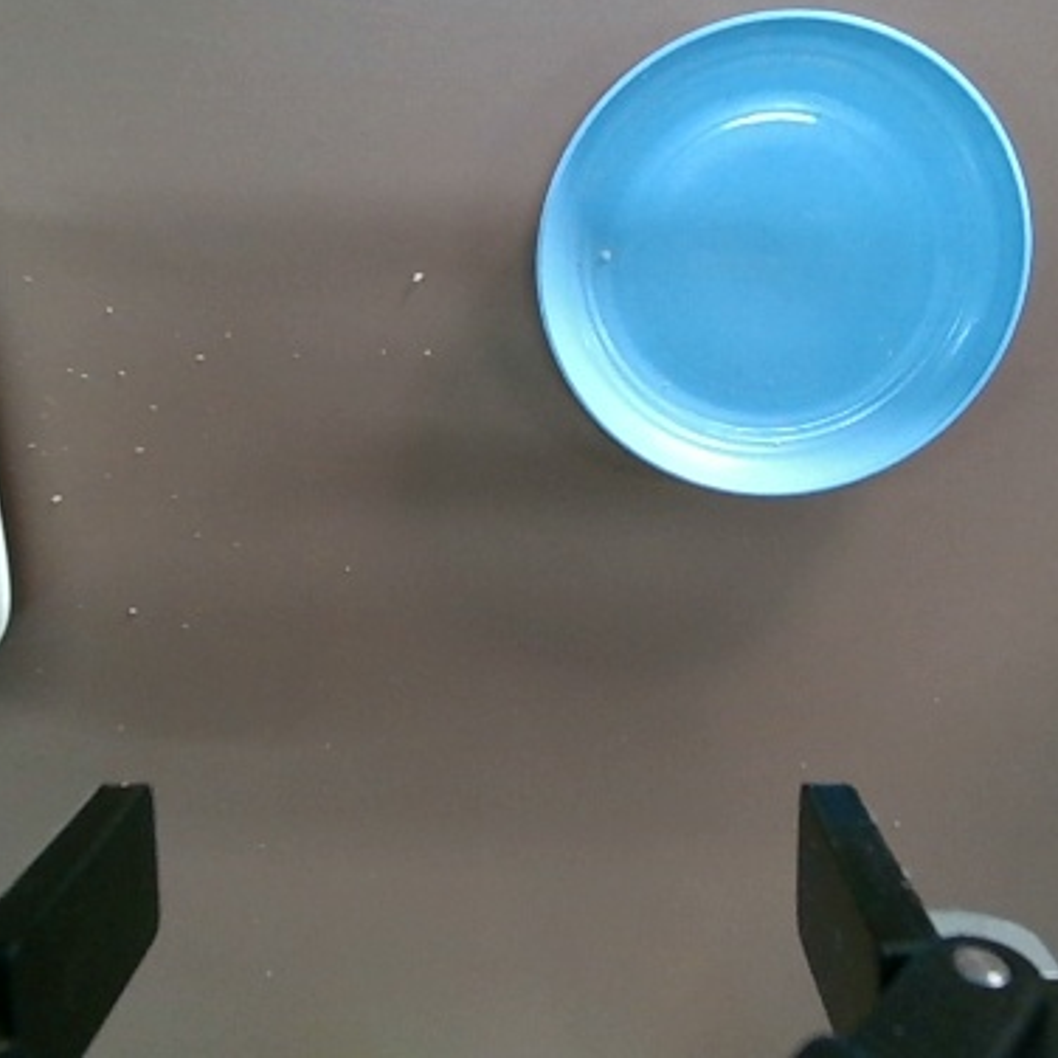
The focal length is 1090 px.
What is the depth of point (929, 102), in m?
0.43
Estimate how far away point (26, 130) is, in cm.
44.9
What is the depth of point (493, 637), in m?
0.52
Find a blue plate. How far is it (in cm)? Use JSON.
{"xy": [786, 234], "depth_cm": 45.5}
